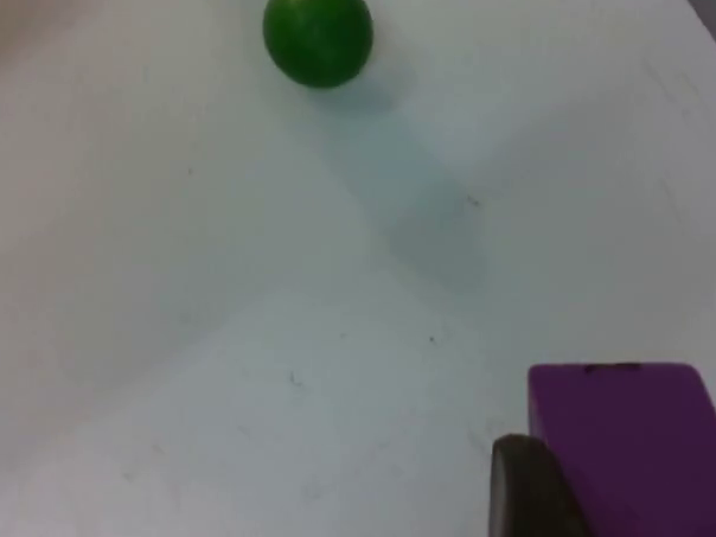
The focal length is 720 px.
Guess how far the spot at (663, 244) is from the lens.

About 333 mm.

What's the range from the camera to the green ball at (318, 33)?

283 mm or so.

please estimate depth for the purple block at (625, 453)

Maybe 110 mm.

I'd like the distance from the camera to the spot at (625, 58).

Around 339 mm.

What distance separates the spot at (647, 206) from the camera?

Somewhere near 333 mm.

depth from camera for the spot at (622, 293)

Estimated at 327 mm.

